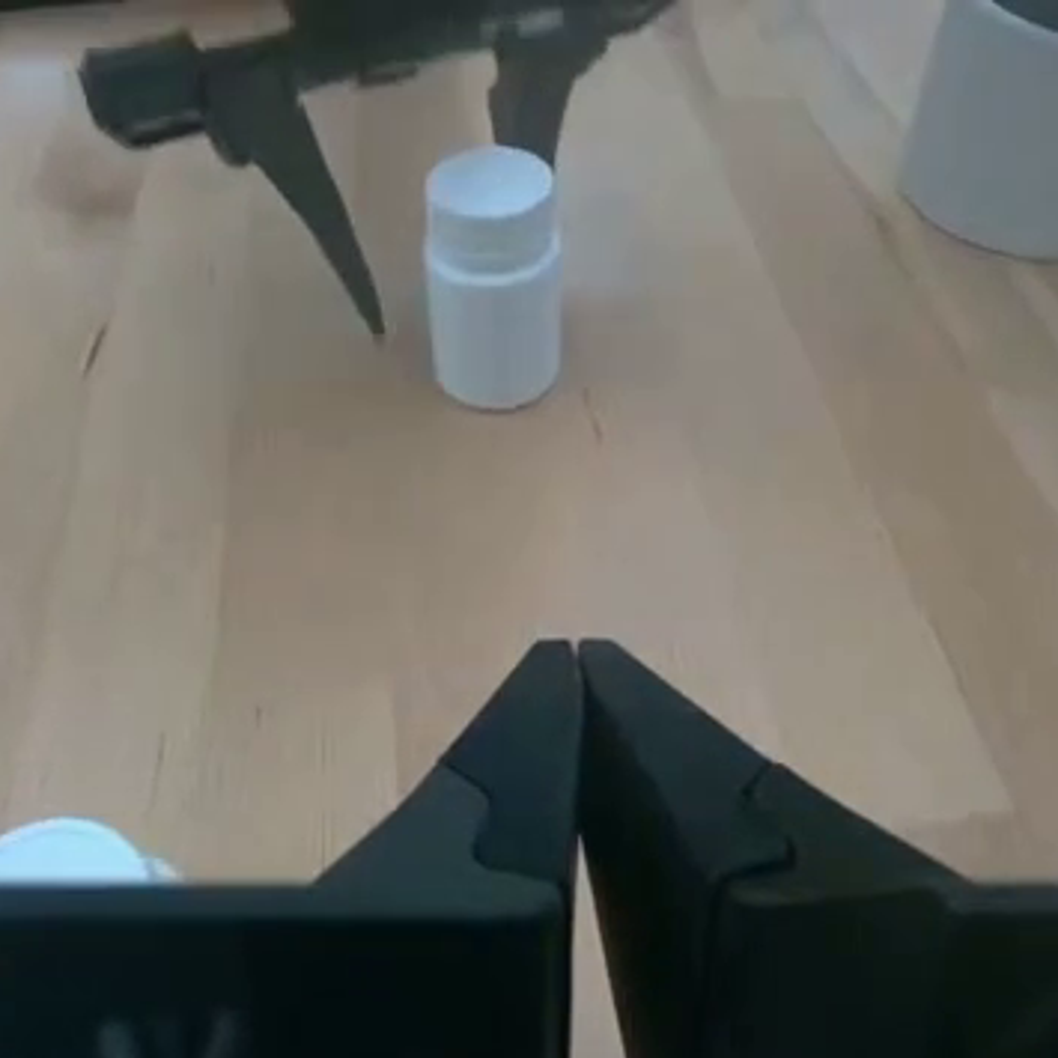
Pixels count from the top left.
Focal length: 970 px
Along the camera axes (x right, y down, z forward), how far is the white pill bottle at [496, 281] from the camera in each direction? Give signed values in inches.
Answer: 0.1, -2.8, 10.5
